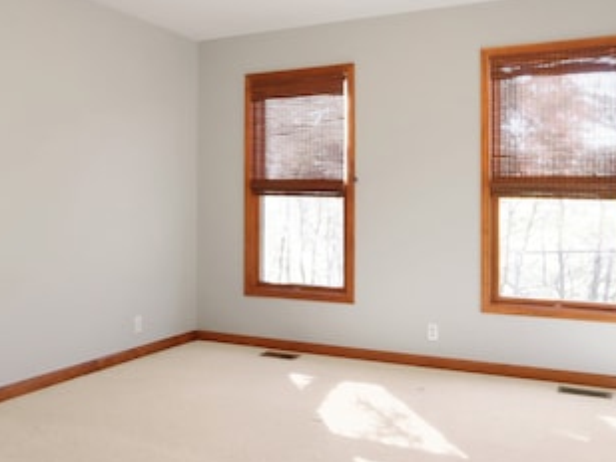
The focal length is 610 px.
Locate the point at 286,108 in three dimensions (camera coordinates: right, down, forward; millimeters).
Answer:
(-175, -1023, 5030)

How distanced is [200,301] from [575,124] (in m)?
3.42

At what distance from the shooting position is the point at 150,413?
362 cm

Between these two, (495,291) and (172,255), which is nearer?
(495,291)

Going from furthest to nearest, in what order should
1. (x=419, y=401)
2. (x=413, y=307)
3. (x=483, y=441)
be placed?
(x=413, y=307), (x=419, y=401), (x=483, y=441)

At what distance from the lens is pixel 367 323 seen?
4.71m

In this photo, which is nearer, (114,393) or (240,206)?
(114,393)

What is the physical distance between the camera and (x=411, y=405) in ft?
12.0

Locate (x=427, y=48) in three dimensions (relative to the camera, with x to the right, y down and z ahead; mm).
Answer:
(890, -1353, 4397)

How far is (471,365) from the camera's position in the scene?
4335mm

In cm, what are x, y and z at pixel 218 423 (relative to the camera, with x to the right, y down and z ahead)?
(-48, 105, 344)

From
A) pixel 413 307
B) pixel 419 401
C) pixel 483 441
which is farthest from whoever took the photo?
pixel 413 307

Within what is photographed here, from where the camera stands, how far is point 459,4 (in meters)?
4.25

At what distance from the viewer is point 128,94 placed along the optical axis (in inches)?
186

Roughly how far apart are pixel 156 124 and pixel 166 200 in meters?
0.63

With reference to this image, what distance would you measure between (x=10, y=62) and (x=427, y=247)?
9.93ft

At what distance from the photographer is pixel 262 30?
506 centimetres

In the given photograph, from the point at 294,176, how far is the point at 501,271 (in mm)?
1819

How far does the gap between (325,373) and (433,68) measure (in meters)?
2.34

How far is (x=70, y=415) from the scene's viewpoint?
3.61 meters

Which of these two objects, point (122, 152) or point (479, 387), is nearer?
point (479, 387)

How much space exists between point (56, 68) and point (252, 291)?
7.47 ft

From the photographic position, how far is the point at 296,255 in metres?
5.12
